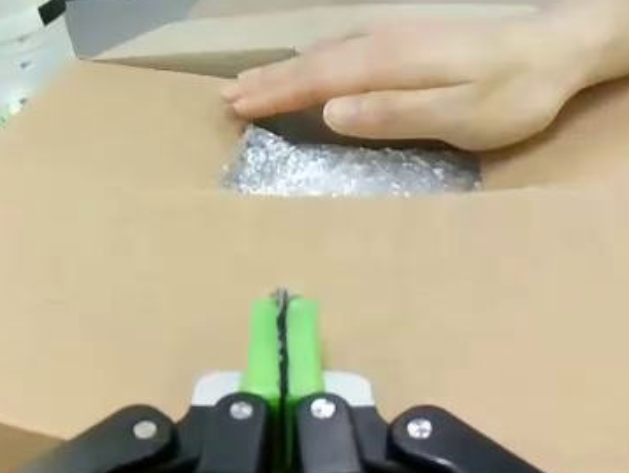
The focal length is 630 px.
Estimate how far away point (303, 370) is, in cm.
11.7
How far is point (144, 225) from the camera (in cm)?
20.5
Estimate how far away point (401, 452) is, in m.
0.092
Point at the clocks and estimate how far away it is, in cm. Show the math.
Position in the image: (350, 164)
Endpoints: (237, 160), (479, 174)
Apparent size = √((479 - 237)² + (174 - 160)²) = 242 px
True size ≈ 10.0 cm
Distance from the camera = focal length · true size / apparent size = 630 · 10.0 / 242 = 26.0 cm
